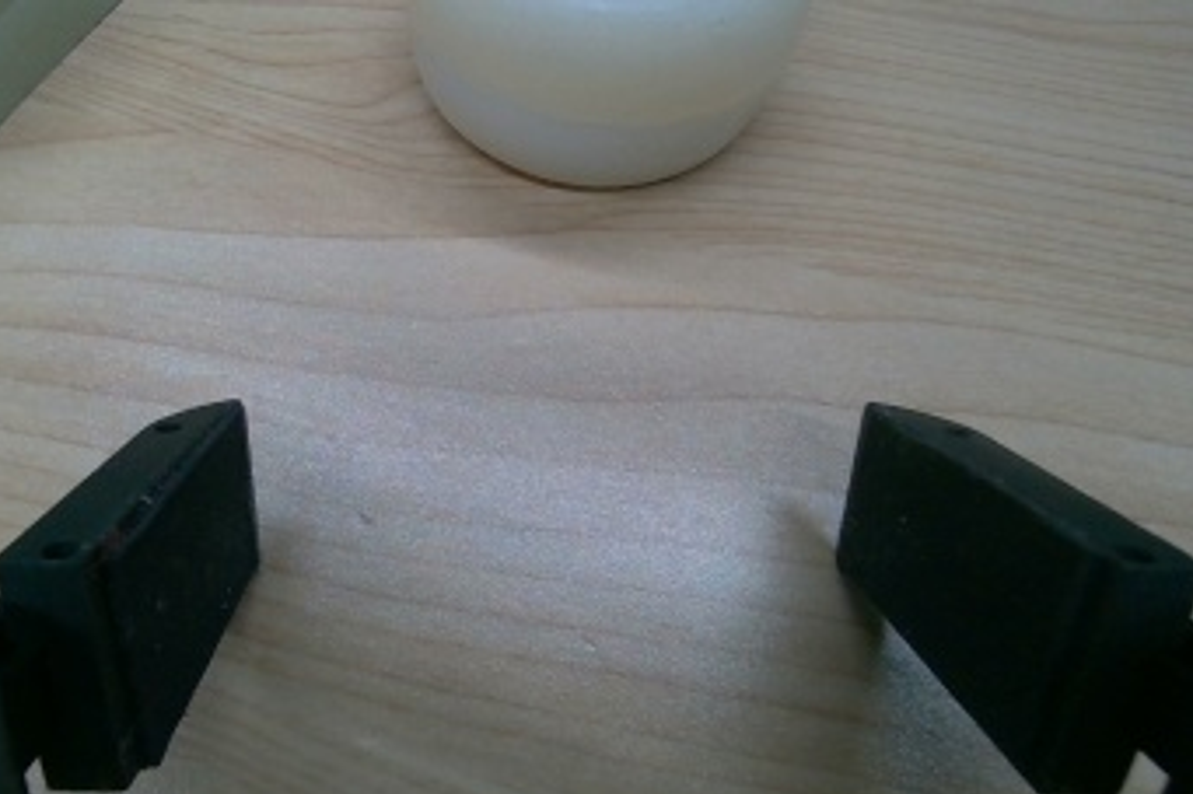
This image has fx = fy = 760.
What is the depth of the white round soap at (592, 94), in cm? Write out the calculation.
Actual span: about 5.3 cm
Endpoints: (432, 94), (764, 94)
Apparent span = 764 - 432 = 332 px
Depth = focal length * actual span / apparent span = 760 * 5.3 / 332 = 12.1 cm
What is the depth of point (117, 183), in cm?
13.2
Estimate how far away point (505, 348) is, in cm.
11.7
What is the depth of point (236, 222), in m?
0.129
